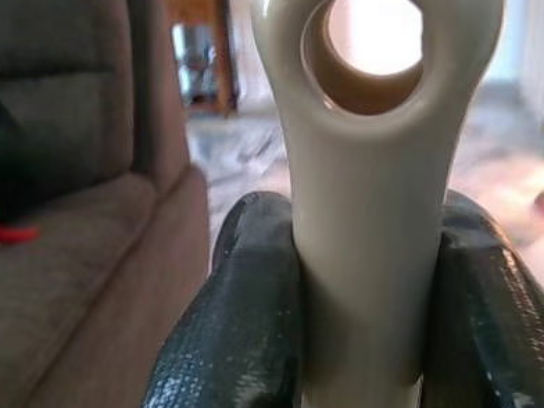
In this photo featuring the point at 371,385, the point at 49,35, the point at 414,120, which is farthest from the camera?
the point at 49,35

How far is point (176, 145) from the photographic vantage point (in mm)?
1108

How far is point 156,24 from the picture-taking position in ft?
3.42

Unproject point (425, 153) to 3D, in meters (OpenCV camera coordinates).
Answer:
(0.018, -0.006, 0.065)

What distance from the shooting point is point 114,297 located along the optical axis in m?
0.89

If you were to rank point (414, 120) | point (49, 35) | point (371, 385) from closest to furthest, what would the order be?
point (414, 120)
point (371, 385)
point (49, 35)

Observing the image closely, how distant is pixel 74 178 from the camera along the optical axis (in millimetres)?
936

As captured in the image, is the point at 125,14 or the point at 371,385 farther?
the point at 125,14

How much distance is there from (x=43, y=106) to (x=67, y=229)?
0.20 metres

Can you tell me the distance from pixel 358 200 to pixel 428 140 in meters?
0.01

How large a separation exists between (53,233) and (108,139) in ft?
0.59

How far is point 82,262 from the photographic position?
85.4 cm

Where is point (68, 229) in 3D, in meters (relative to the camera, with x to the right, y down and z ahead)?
(-0.304, 0.038, 0.879)

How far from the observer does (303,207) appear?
73 mm

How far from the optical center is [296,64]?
0.06 metres

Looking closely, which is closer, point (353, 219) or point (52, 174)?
point (353, 219)

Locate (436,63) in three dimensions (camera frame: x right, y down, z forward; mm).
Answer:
(18, -15, 61)

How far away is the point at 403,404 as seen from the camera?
8.9cm

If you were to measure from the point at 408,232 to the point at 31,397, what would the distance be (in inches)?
27.23

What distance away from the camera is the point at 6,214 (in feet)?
3.00

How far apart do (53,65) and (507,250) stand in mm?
937

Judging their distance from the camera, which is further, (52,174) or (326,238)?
(52,174)

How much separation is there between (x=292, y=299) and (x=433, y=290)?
24 mm
